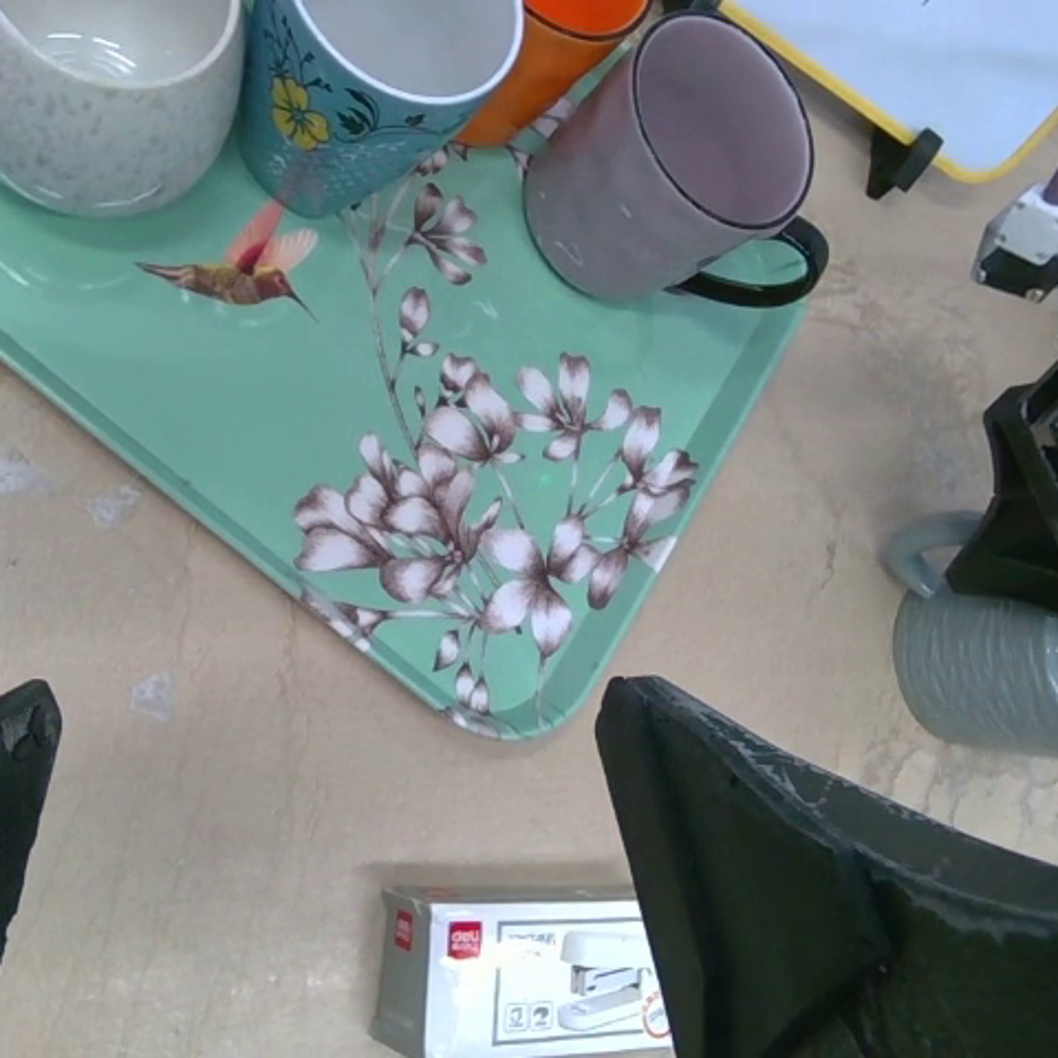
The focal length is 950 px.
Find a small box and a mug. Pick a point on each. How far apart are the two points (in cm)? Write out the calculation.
Small box: pixel (516, 979), depth ≈ 33.2 cm
Mug: pixel (640, 219), depth ≈ 36.4 cm
Gap in the image plane ≈ 28.3 cm
Depth gap = 36.4 − 33.2 = 3.2 cm
Distance = √(gap in the image plane² + depth gap²) = √(28.3² + 3.2²) = 28.5 cm
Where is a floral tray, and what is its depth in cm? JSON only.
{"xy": [439, 430], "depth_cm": 38.7}
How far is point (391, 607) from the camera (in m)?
0.37
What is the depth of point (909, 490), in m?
0.50
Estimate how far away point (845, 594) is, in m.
0.47
